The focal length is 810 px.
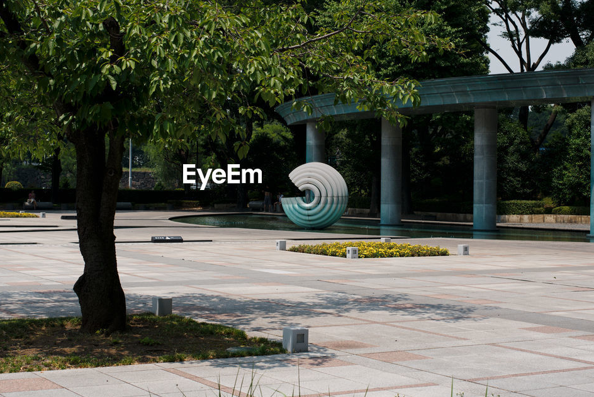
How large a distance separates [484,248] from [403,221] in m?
20.1

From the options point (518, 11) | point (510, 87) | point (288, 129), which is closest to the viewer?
point (510, 87)

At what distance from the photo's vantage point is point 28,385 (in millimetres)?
7655

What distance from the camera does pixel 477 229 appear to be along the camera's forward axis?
36.1 metres

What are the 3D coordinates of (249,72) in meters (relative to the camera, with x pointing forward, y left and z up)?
(8.60, 0.51, 1.35)

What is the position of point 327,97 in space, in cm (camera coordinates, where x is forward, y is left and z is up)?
(4055, -154, 507)

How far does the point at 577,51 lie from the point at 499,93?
691 inches

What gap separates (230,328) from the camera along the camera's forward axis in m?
10.8

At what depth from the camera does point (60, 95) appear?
932 centimetres

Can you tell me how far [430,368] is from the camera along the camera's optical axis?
8.67 metres

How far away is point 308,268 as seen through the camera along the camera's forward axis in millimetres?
19143

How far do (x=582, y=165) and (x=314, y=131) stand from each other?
15.1m

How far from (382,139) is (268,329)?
3007 centimetres

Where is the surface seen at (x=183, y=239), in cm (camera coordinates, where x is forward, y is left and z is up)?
(2722, 383, -138)

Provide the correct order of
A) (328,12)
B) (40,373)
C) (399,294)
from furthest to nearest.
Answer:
(328,12) > (399,294) > (40,373)

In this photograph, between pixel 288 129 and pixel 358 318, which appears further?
pixel 288 129

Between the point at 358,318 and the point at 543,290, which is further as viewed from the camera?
the point at 543,290

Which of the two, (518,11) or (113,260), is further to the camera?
(518,11)

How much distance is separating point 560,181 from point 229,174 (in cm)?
2227

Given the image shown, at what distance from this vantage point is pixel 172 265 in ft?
63.8

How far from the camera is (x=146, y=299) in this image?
13519 millimetres

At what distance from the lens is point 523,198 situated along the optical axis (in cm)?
4946

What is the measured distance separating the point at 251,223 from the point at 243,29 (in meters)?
32.5
